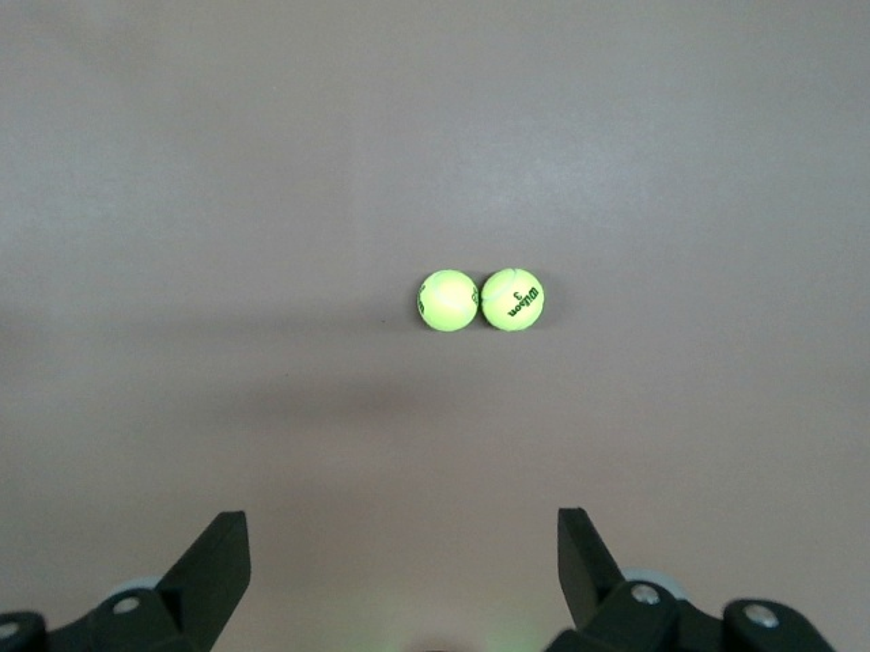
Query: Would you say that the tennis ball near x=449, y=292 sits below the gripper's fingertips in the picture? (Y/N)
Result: N.
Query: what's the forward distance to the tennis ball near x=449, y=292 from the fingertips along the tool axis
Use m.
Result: 0.403 meters.
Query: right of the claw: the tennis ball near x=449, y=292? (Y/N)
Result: Y
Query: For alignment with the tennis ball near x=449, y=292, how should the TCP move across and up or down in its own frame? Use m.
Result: 0.026 meters right and 0.051 meters up.
